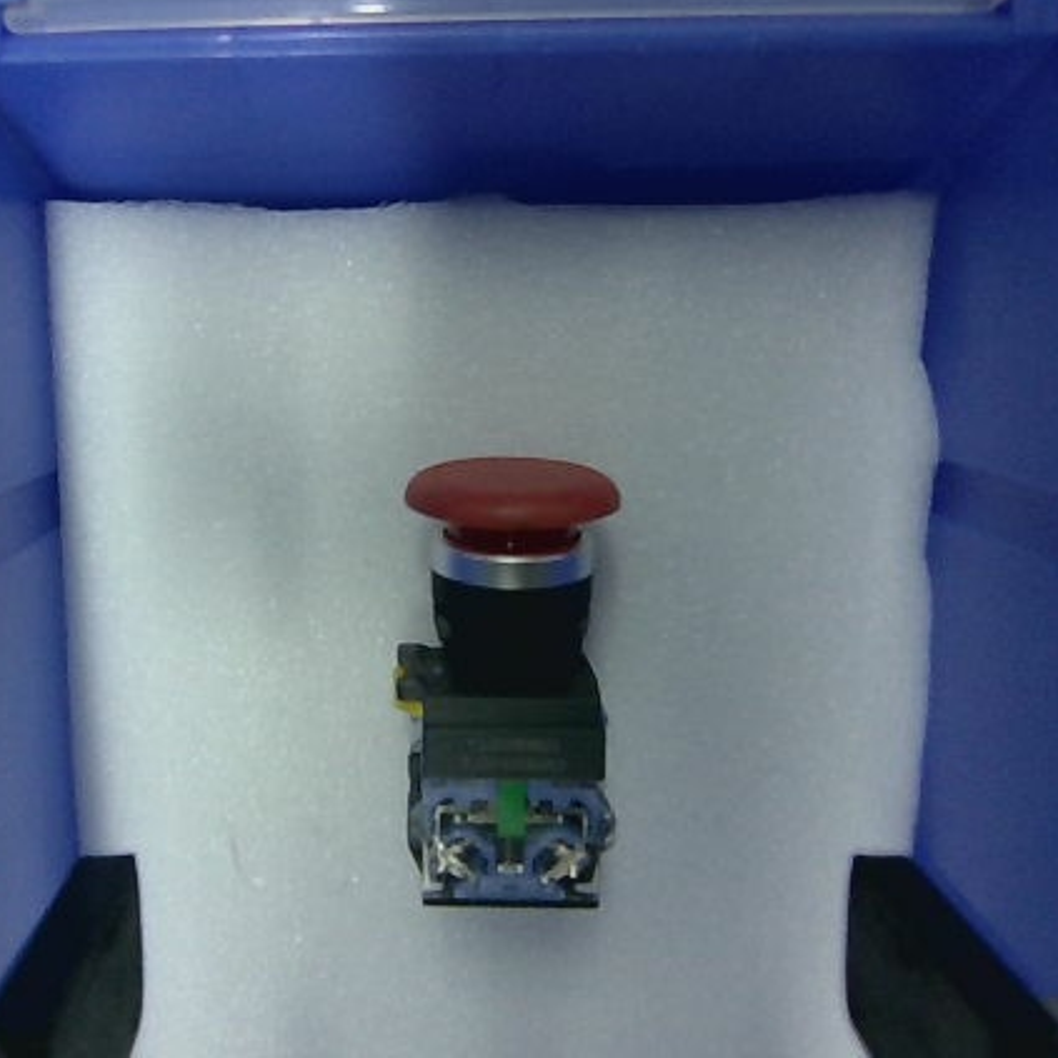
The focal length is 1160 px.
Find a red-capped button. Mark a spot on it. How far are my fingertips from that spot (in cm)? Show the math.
Where the fingertips would meet: pixel (504, 878), depth ≈ 16.0 cm
Red-capped button: pixel (503, 506), depth ≈ 19.5 cm
Forward = object depth - fingertip depth = 19.5 - 16.0 = 3.5 cm
Right of the fingertips ≈ 0.3 cm
Down from the fingertips ≈ -5.0 cm
Total distance = √(forward² + right² + down²) = √(3.5² + 0.3² + (-5.0)²) = 6.1 cm
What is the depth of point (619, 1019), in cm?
24.3
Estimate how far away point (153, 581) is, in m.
0.23
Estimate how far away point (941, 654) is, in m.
0.23
